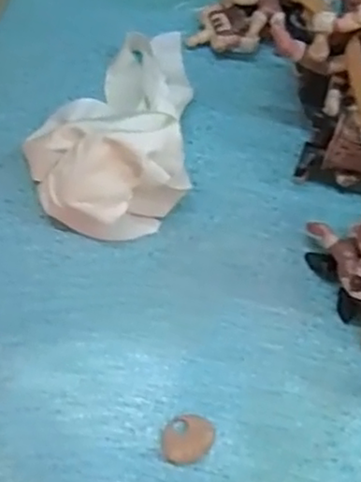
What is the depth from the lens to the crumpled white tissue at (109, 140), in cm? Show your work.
Edges: (131, 33), (129, 240)
Real size across the line of sight ≈ 11.2 cm
Size in pixels = √((131 - 129)² + (240 - 33)²) = 207 px
Focal length ≈ 660 px
Depth = focal length · real size / size in pixels = 660 · 11.2 / 207 = 35.7 cm
